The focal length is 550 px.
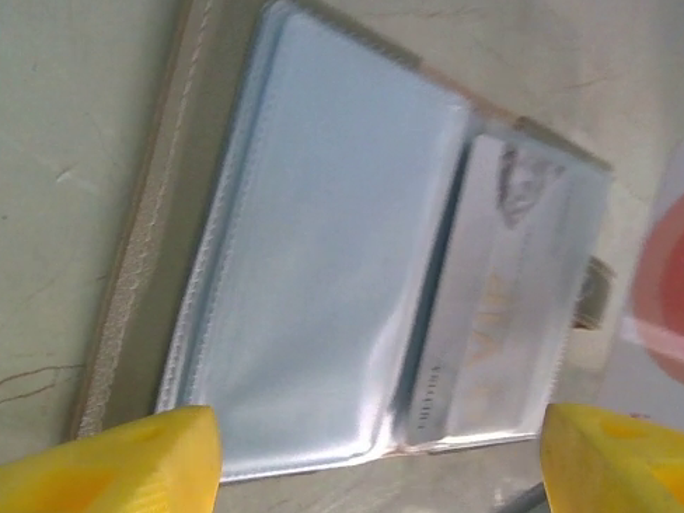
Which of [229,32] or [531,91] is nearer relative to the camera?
[229,32]

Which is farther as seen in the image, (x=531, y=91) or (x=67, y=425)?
(x=531, y=91)

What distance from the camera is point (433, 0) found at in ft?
0.441

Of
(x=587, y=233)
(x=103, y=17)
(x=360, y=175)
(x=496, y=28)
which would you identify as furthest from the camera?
(x=587, y=233)

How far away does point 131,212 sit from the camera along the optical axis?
10.1 cm

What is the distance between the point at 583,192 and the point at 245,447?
0.417ft

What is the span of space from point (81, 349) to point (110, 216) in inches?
0.97

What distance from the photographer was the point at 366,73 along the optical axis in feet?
0.375

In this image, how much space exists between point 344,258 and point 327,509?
72 mm

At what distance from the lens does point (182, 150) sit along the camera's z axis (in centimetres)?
9.8

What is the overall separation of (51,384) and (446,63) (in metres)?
0.115

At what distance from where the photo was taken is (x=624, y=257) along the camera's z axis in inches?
9.05

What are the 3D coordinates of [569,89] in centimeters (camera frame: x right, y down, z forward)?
(7.7, -5.7, 17.9)

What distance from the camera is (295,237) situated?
0.113 m

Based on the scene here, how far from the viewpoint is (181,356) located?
10.5cm

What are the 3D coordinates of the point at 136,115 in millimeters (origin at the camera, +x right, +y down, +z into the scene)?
(-36, -25, 99)

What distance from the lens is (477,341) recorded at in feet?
0.519

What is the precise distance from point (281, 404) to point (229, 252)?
37 mm

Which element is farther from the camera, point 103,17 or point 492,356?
point 492,356

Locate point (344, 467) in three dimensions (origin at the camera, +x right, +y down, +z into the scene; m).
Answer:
(0.001, 0.056, 0.150)

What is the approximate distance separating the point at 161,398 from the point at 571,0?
16.7 cm

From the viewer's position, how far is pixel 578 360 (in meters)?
0.222

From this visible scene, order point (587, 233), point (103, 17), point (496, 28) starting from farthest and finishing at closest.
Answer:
1. point (587, 233)
2. point (496, 28)
3. point (103, 17)
